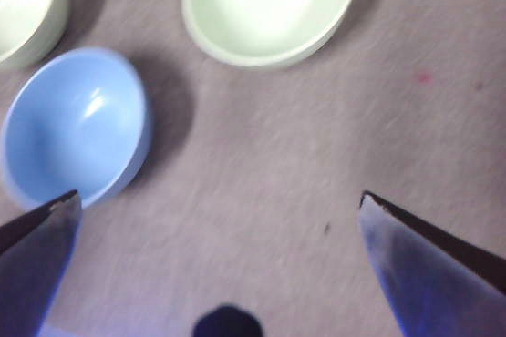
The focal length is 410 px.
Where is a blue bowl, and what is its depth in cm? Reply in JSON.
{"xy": [77, 127], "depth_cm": 40.1}
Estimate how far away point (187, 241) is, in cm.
33.6
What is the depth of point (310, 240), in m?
0.306
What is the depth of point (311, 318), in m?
0.291
